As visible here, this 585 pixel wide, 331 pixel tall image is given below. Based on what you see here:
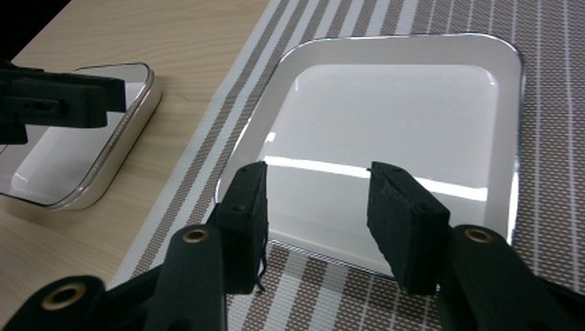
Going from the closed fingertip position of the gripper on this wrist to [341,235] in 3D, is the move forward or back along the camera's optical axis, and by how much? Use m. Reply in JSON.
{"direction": "forward", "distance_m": 0.050}

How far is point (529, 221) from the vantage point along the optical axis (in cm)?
13.6

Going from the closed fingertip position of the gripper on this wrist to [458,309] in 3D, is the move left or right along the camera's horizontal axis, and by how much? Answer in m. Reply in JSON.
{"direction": "right", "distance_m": 0.025}

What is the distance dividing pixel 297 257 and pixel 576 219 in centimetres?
12.9

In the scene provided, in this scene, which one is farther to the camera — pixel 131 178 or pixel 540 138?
pixel 131 178

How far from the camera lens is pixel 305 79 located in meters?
0.235

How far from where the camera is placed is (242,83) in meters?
0.259

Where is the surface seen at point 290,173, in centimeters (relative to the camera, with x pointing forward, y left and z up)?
(19.4, 0.1, -0.5)

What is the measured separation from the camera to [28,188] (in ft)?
0.933

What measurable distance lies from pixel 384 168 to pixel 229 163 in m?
0.128

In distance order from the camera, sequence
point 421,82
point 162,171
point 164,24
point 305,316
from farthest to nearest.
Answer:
point 164,24, point 162,171, point 421,82, point 305,316

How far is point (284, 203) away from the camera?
18.4cm

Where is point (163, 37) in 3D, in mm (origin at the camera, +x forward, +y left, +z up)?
(358, 154, 153)

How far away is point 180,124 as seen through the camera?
0.853ft

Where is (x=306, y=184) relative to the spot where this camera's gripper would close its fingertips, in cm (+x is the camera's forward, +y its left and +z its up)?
(7.3, 0.0, -0.5)

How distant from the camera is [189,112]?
264mm

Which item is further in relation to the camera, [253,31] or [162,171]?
[253,31]

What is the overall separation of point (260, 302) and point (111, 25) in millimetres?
466

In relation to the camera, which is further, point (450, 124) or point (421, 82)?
point (421, 82)

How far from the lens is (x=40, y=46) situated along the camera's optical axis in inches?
19.62

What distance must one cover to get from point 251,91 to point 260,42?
2.55 inches

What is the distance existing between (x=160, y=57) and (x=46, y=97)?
7.69 inches

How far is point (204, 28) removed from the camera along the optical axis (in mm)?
335

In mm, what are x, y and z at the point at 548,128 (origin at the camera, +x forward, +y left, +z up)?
(154, -133, 19)

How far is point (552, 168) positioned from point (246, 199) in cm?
15.7

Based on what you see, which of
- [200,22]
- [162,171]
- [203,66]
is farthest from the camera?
[200,22]

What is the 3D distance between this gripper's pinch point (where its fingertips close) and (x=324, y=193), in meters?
0.068
